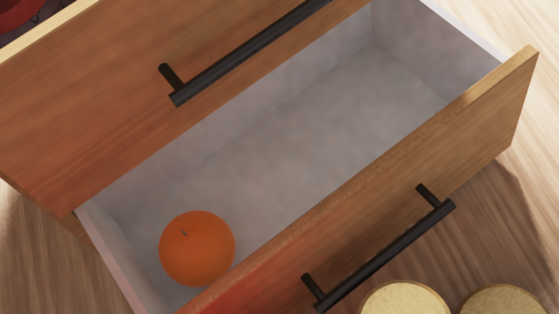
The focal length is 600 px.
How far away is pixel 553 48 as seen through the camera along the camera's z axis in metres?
0.675

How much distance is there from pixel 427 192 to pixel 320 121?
0.182 meters

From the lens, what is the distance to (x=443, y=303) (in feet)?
1.496

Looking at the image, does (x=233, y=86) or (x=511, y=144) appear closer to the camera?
(x=233, y=86)

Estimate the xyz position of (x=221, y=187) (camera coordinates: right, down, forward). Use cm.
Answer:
(-6.3, 3.3, 64.4)

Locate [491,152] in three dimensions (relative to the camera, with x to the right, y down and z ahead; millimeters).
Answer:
(208, -4, 587)

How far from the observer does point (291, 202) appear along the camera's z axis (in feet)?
2.038

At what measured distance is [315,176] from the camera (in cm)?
63.1

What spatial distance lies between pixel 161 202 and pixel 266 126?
0.465 feet

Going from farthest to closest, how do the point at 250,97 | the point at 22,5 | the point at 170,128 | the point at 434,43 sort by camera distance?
the point at 250,97 → the point at 434,43 → the point at 170,128 → the point at 22,5

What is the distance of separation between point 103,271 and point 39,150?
27.2cm

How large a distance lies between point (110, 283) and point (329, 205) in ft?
0.982

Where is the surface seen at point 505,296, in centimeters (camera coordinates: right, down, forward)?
(19.6, 12.1, 52.1)

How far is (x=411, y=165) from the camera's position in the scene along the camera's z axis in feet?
1.572

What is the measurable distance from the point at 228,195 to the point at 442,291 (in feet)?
0.778

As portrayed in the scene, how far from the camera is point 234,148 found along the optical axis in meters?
0.665

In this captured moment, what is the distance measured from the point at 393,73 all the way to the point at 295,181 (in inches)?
6.68

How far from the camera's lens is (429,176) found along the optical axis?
0.523 metres

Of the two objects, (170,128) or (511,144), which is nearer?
(170,128)

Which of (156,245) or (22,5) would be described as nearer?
(22,5)

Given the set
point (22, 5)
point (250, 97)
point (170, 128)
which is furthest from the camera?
point (250, 97)

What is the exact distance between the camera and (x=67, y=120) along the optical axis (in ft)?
1.305

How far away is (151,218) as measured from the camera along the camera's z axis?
641mm
